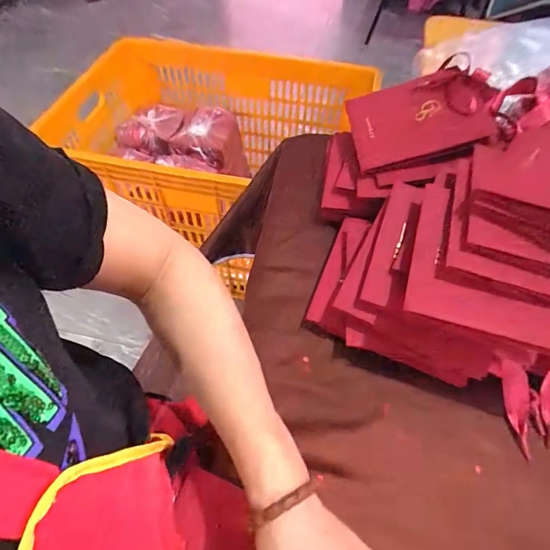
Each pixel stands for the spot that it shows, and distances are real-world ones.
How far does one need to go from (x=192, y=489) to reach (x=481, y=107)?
0.470 meters

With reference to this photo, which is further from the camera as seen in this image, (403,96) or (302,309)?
(403,96)

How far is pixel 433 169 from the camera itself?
401 mm

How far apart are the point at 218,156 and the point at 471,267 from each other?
2.688 ft

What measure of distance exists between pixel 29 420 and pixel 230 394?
0.402 feet

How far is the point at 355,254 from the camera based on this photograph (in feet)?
1.267

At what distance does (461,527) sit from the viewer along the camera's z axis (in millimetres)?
292

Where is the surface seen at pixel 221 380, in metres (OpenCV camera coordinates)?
(-0.035, 0.070, 0.255)

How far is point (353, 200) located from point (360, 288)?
0.124 metres

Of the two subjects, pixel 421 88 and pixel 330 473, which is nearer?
pixel 330 473

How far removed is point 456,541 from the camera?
28.7cm

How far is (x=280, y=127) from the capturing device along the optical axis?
1.120m

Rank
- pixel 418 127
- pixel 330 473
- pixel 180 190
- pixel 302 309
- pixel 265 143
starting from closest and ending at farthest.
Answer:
pixel 330 473
pixel 302 309
pixel 418 127
pixel 180 190
pixel 265 143

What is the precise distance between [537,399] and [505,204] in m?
0.172

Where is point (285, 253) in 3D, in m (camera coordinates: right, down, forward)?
(0.012, -0.025, 0.444)

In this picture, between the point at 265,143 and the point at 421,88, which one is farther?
the point at 265,143

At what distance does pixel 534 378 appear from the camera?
335 millimetres

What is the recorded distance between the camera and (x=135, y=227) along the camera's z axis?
0.264 meters

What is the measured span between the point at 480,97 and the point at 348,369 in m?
0.328

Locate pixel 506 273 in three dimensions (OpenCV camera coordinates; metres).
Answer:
(0.177, -0.001, 0.295)

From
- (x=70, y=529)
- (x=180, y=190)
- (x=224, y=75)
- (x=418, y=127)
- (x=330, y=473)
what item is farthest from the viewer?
(x=224, y=75)

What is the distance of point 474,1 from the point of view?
1932mm

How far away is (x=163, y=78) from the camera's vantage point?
121.3 cm
